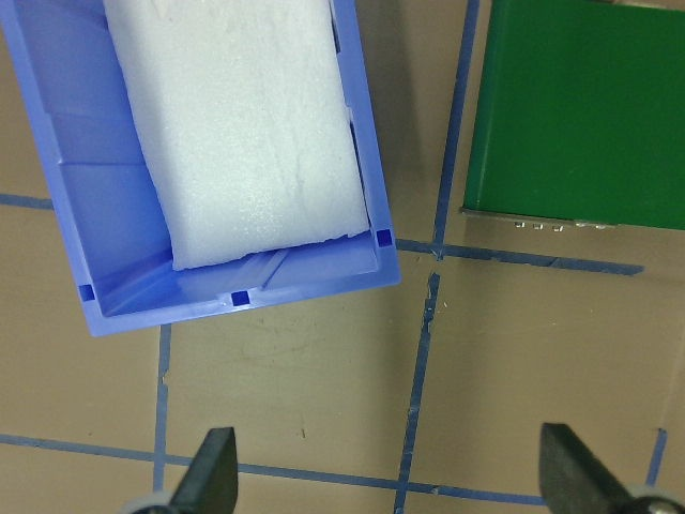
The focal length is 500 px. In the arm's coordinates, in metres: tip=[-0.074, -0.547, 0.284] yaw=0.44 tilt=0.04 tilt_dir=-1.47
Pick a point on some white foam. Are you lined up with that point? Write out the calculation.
White foam: pixel (233, 85)
Spot straight below the gripper: (365, 274)
Gap right in the image: about -0.102 m
Gap up in the image: about 0.161 m
Image right, in the arm's axes = (cos(yaw), sin(yaw)) = (cos(0.44), sin(0.44)) = (0.905, 0.426)
Image up, in the arm's axes = (-sin(yaw), cos(yaw)) = (-0.426, 0.905)
Move = gap right * image right + gap up * image up = -0.102 * (0.905, 0.426) + 0.161 * (-0.426, 0.905) = (-0.161, 0.102) m
Goal = tip + move = (-0.074, -0.547) + (-0.161, 0.102) = (-0.235, -0.445) m
Length of the move = sqrt((-0.161)^2 + 0.102^2) = 0.191 m
Lined up (within 0.02 m)? 0.191 >= 0.02, so no
